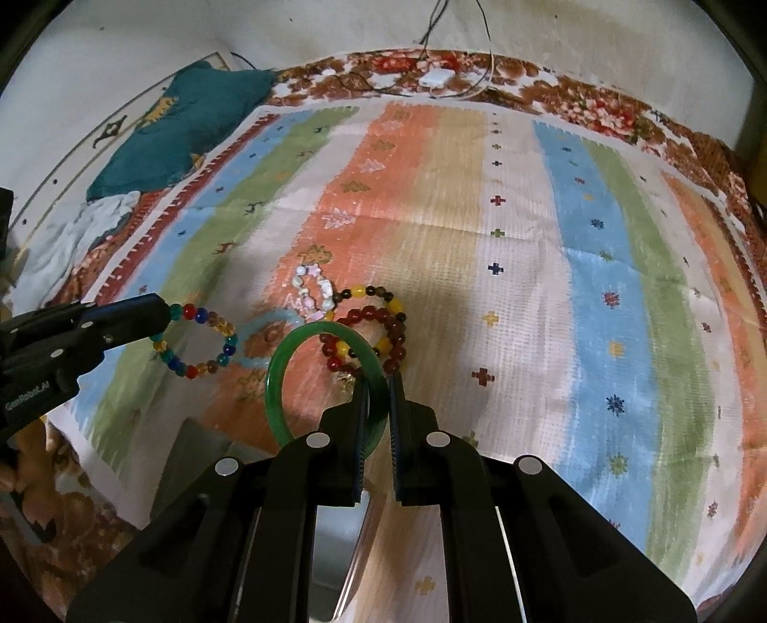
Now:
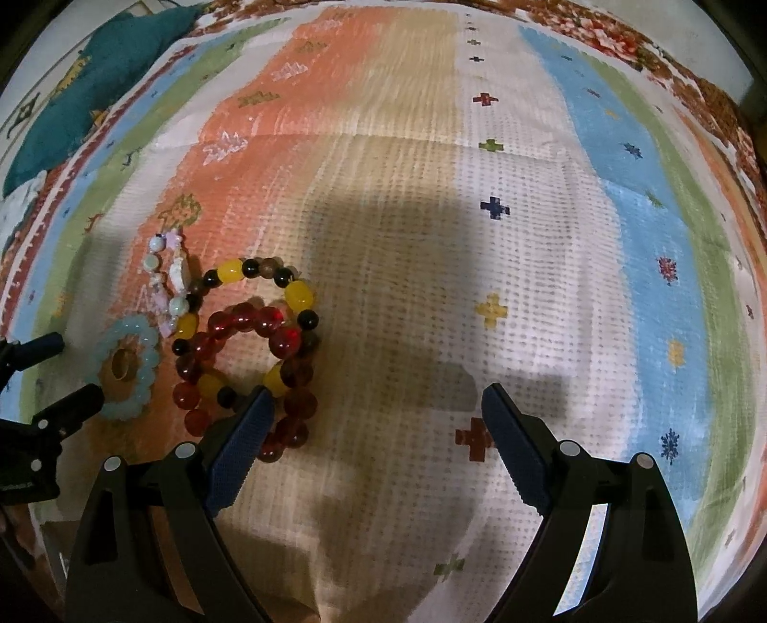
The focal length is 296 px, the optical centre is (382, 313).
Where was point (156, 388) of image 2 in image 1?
[299, 351]
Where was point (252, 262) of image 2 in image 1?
[371, 288]
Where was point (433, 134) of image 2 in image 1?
[465, 226]
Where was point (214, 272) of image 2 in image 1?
[348, 290]
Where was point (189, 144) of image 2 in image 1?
[307, 210]
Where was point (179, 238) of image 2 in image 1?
[318, 270]
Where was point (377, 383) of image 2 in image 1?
[434, 347]
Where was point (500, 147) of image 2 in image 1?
[502, 233]
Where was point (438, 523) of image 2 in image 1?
[463, 417]
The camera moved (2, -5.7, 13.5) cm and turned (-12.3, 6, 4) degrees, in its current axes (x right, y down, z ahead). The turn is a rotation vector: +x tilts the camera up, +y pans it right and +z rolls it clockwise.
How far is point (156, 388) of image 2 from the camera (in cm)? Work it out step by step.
Same point in image 1: (299, 351)
Lens distortion: too large to triangulate
Estimated depth ≈ 12.1 cm
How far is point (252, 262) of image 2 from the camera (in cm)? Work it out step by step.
Same point in image 1: (371, 288)
Lens distortion: too large to triangulate
Estimated depth ≈ 13.2 cm
